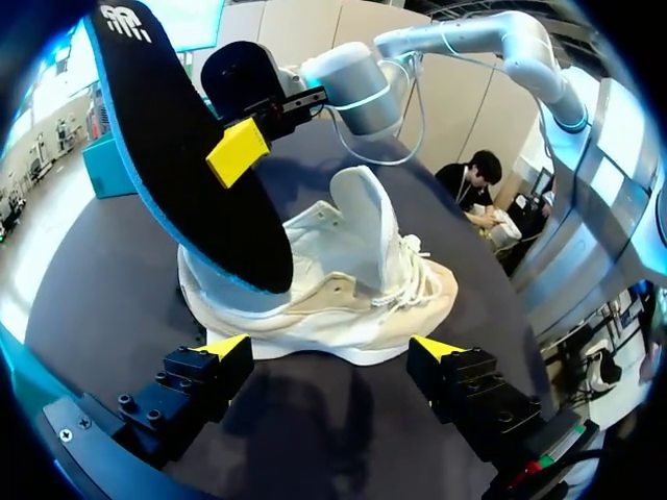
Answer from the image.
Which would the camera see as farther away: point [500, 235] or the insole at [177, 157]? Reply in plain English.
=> Between point [500, 235] and the insole at [177, 157], the object deeper in the scene is point [500, 235].
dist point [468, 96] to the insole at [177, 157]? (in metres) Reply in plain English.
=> The 3D distance between point [468, 96] and the insole at [177, 157] comes to 2.536 metres.
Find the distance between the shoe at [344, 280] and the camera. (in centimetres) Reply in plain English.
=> The depth of the shoe at [344, 280] is 13.3 centimetres.
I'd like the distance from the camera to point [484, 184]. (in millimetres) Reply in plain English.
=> The distance from the camera to point [484, 184] is 1051 millimetres.
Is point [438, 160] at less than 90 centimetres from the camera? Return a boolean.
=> false
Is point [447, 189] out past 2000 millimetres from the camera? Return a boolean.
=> false
